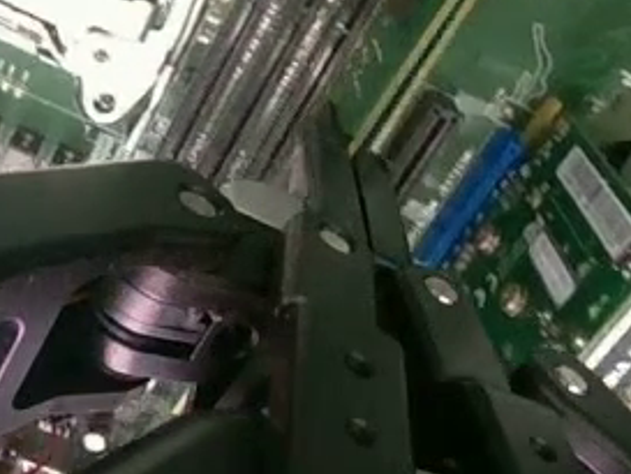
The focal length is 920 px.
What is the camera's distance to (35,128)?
0.209 metres

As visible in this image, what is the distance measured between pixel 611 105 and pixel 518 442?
11.2 centimetres

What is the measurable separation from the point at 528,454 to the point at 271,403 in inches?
1.04

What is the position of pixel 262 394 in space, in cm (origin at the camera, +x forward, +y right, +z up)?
(9.5, -0.6, -1.6)

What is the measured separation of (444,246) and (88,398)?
12.8cm

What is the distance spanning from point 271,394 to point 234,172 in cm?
12.8

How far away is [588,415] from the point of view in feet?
0.385

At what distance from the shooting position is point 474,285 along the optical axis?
0.661 feet

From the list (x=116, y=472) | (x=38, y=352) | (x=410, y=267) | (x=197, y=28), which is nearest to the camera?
(x=116, y=472)

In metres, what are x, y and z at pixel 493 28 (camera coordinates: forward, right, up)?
(0.203, 0.039, 0.046)

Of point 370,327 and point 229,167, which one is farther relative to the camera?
point 229,167

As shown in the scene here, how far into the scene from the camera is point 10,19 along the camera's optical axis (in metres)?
0.191

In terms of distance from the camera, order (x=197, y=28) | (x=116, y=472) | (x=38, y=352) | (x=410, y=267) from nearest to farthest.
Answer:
1. (x=116, y=472)
2. (x=38, y=352)
3. (x=410, y=267)
4. (x=197, y=28)

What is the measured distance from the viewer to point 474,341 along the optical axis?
0.400 ft

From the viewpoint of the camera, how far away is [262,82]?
0.205 meters

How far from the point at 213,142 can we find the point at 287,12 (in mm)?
35

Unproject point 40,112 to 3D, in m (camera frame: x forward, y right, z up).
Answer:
(0.207, -0.063, 0.029)

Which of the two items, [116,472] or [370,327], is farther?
[370,327]

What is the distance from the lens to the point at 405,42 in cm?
17.0

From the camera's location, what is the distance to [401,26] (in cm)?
17.7

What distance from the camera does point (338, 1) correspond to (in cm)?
19.6

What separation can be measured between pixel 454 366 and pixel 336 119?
7.5 centimetres

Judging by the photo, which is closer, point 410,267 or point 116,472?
point 116,472
